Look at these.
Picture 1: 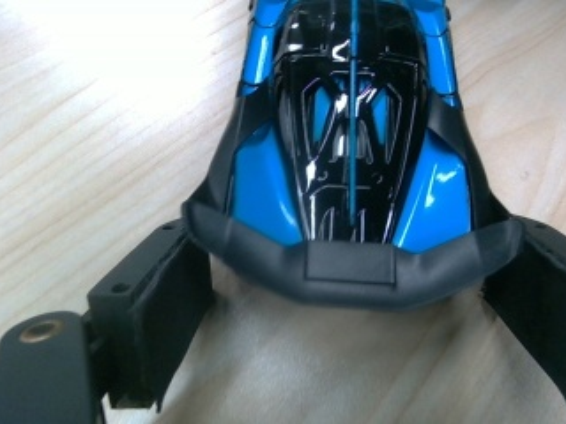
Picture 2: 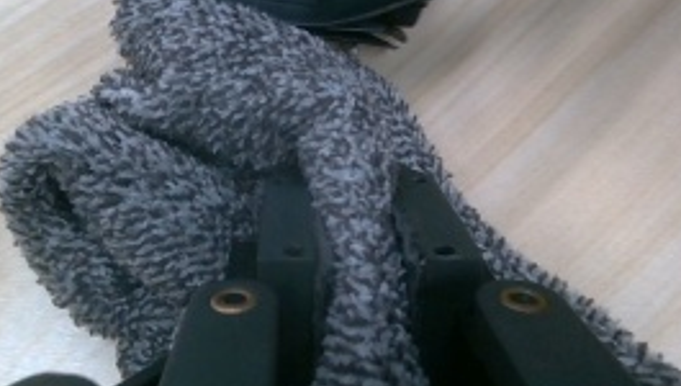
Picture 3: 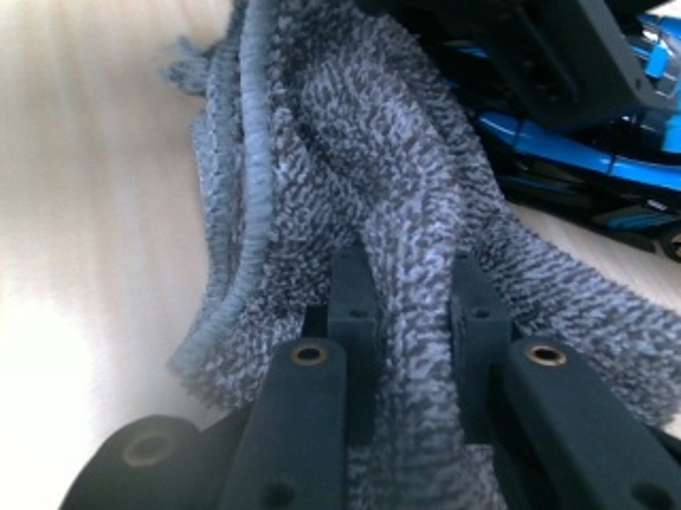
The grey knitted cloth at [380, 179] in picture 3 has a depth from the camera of 0.092 meters.
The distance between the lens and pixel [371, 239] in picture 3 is 0.090 meters.
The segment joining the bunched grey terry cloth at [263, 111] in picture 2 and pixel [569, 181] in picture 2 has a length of 0.084 meters.
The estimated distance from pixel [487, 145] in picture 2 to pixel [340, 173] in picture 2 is 0.065 meters.
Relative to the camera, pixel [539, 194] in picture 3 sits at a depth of 0.128 meters.
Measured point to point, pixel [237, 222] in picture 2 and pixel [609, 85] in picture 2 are 0.107 meters apart.
